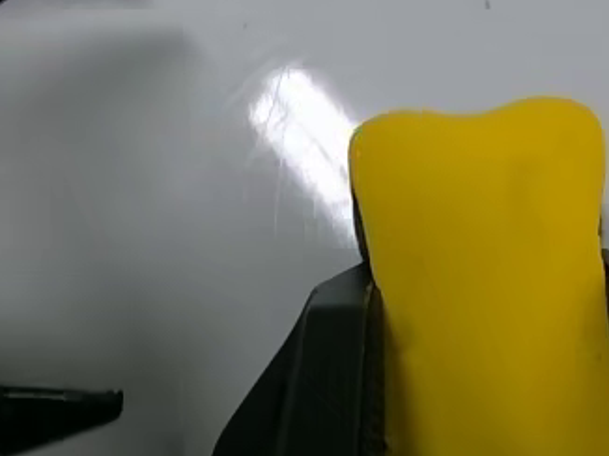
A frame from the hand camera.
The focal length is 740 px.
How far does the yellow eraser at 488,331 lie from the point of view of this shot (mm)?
85

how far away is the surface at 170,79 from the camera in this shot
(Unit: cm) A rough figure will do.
13

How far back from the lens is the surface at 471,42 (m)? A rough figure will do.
0.12

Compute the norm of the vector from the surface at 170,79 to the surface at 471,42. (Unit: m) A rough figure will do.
0.05

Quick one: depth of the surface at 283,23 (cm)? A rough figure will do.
13

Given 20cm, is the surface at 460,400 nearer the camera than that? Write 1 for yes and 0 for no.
1

